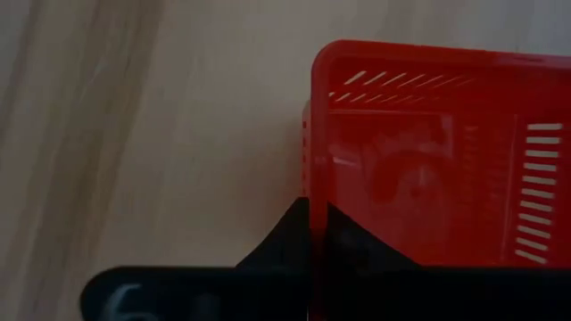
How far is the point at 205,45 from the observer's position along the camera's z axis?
0.139 m

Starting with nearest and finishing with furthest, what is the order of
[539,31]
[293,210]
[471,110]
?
[293,210], [471,110], [539,31]

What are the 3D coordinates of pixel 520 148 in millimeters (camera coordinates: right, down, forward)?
(130, -8, 159)

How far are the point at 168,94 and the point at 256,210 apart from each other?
7.0 centimetres

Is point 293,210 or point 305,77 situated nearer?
point 293,210

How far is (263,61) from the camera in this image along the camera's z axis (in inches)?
5.69

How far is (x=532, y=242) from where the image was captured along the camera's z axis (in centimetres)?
15.7

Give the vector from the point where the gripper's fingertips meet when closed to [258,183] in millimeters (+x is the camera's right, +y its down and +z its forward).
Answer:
(-25, -9, 35)

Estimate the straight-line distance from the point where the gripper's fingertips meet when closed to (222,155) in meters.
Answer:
0.057

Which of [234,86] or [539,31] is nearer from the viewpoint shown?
[234,86]

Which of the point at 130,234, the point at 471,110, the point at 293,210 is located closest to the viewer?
the point at 293,210

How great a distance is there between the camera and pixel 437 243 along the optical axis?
0.531 ft

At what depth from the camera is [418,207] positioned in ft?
0.522

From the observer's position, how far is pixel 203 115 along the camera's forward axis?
139mm

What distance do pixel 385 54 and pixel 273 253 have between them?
0.068 meters

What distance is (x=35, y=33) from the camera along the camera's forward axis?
4.93 inches

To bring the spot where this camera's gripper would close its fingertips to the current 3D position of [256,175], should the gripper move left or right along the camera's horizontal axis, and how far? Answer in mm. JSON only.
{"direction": "left", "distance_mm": 26}

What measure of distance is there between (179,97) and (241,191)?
2.11 inches

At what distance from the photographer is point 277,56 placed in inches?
5.74

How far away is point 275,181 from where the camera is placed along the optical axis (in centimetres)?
14.7

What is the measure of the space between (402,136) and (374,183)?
3.0cm

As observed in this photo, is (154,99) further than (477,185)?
No

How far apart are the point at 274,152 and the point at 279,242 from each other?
8.0 centimetres

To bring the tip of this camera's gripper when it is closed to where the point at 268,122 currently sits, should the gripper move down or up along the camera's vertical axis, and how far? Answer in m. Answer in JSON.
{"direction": "up", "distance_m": 0.040}

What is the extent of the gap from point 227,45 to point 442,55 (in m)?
0.096

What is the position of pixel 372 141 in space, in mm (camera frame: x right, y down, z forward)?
(45, -12, 152)

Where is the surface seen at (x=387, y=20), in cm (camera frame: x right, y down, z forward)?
(5.5, -7.9, 15.8)
